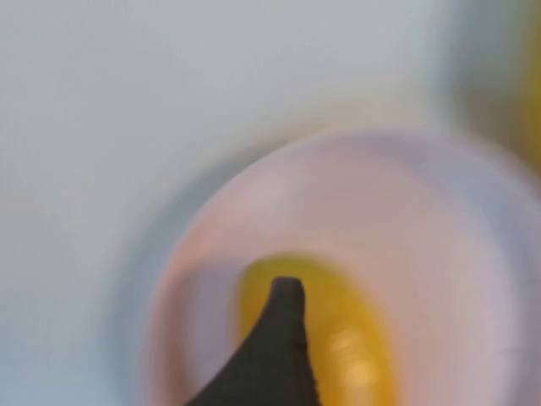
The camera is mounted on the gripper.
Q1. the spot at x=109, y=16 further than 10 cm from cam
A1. yes

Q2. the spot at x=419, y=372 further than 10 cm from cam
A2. yes

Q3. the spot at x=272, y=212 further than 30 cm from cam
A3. no

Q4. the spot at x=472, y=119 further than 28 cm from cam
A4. no

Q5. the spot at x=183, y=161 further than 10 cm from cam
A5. yes

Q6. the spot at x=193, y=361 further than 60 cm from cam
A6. no

